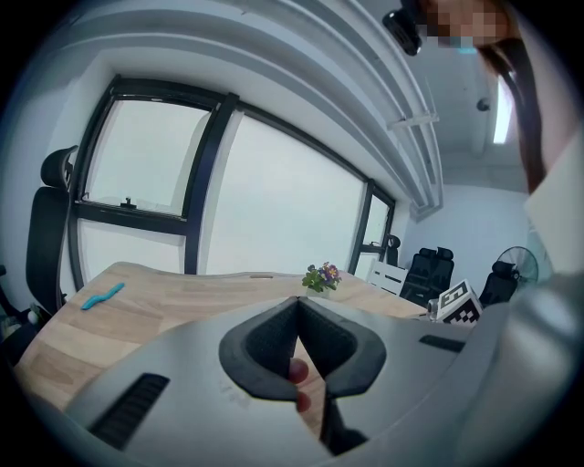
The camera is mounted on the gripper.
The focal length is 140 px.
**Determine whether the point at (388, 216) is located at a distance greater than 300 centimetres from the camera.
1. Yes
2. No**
2

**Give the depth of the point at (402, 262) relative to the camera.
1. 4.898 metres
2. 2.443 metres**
2

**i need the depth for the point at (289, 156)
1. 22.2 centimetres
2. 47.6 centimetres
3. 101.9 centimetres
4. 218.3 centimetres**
3

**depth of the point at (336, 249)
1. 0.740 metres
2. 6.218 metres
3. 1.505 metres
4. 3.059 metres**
3

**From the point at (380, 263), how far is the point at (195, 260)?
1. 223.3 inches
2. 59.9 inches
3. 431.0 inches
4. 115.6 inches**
2

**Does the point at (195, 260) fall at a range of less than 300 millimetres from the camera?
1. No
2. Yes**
1

